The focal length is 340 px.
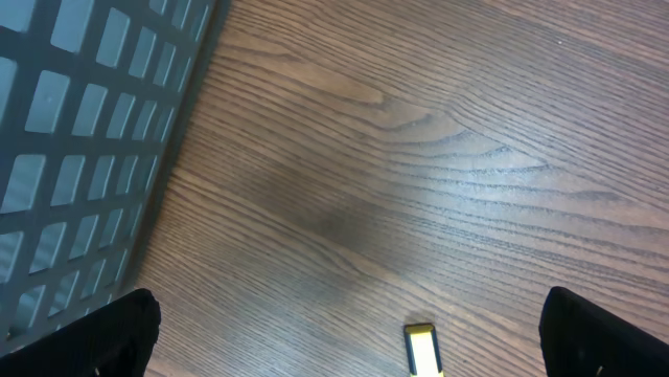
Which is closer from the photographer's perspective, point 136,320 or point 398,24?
point 136,320

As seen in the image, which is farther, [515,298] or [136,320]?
[515,298]

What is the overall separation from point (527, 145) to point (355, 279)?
0.543 feet

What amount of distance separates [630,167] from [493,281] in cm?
12.8

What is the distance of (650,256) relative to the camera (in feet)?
0.80

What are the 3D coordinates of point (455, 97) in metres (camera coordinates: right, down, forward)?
(0.090, -0.069, 0.256)

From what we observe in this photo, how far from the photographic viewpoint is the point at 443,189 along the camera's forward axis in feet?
0.85

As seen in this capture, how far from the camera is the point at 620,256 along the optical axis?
24.7 cm

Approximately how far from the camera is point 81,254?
0.20 m

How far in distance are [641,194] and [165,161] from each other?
35.6 centimetres

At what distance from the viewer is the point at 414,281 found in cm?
26.7

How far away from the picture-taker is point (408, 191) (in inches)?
10.38

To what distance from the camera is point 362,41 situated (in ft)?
0.86

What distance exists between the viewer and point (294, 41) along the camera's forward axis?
0.881 ft

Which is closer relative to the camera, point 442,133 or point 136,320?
point 136,320

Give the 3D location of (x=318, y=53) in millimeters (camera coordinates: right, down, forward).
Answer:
(-14, -107, 267)

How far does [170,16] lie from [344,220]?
0.18 meters

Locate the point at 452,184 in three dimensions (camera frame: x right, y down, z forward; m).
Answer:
(0.089, -0.004, 0.259)

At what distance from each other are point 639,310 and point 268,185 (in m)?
0.29

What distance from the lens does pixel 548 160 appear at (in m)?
0.25
